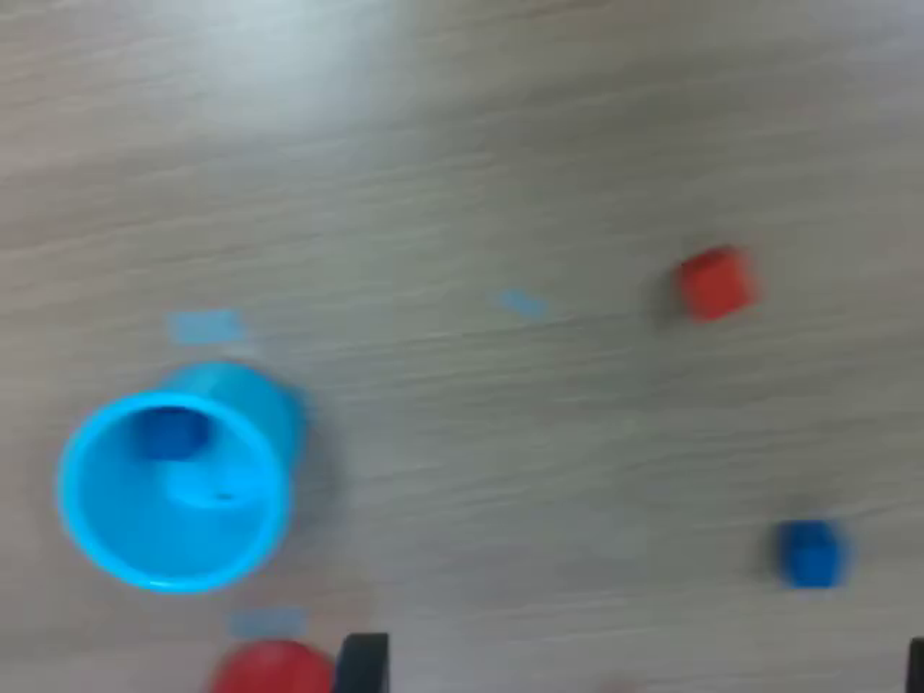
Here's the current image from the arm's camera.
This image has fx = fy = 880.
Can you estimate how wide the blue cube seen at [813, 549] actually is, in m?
That'd be about 0.034 m.
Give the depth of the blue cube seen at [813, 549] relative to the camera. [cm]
About 45.3 cm.
